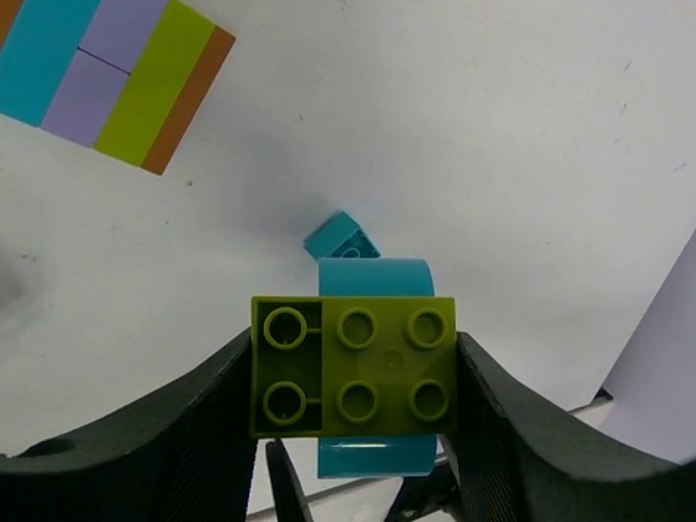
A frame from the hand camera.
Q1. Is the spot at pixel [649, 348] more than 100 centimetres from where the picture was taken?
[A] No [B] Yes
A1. [A]

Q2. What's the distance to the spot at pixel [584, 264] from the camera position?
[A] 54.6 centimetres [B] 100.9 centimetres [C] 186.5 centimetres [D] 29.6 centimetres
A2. [A]

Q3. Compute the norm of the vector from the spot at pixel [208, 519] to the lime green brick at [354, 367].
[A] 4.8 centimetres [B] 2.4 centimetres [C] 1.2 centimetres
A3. [A]

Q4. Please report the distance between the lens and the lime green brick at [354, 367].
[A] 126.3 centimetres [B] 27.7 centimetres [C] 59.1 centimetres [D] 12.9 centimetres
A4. [D]

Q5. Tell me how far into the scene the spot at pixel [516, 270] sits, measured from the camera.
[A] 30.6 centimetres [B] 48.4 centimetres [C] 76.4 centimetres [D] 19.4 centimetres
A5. [B]

